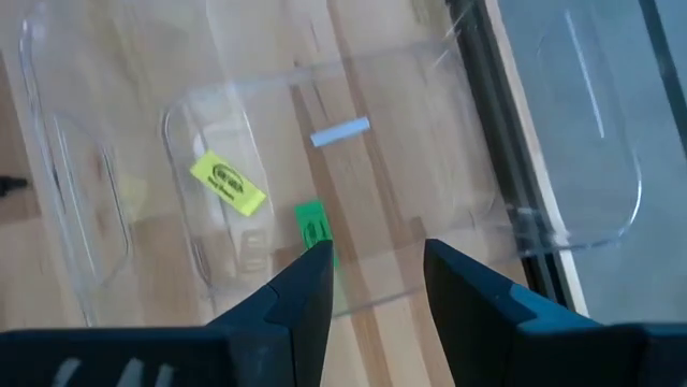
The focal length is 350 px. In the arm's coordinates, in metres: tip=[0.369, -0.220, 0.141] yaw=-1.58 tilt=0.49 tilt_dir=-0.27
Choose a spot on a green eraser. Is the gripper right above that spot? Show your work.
Green eraser: pixel (312, 227)
Where the gripper would land: (337, 242)
Error right in the image ≈ -0.018 m
Error up in the image ≈ 0.011 m
Image right, in the arm's axes = (cos(yaw), sin(yaw)) = (cos(-1.58), sin(-1.58)) = (-0.009, -1.000)
Image up, in the arm's axes = (-sin(yaw), cos(yaw)) = (1.000, -0.009)
Move = error right · image right + error up · image up = -0.018 · (-0.009, -1.000) + 0.011 · (1.000, -0.009) = (0.011, 0.018) m
Target = tip + move = (0.369, -0.220) + (0.011, 0.018) = (0.380, -0.202) m
Length of the move = √(0.011² + 0.018²) = 0.021 m
Lined up (within 0.02 m)? 0.021 ≥ 0.02, so no
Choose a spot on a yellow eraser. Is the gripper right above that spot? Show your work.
Yellow eraser: pixel (229, 180)
Where the gripper would land: (337, 242)
Error right in the image ≈ -0.076 m
Error up in the image ≈ 0.042 m
Image right, in the arm's axes = (cos(yaw), sin(yaw)) = (cos(-1.58), sin(-1.58)) = (-0.009, -1.000)
Image up, in the arm's axes = (-sin(yaw), cos(yaw)) = (1.000, -0.009)
Move = error right · image right + error up · image up = -0.076 · (-0.009, -1.000) + 0.042 · (1.000, -0.009) = (0.043, 0.076) m
Target = tip + move = (0.369, -0.220) + (0.043, 0.076) = (0.412, -0.144) m
Length of the move = √(0.043² + 0.076²) = 0.087 m
Lined up (within 0.02 m)? 0.087 ≥ 0.02, so no
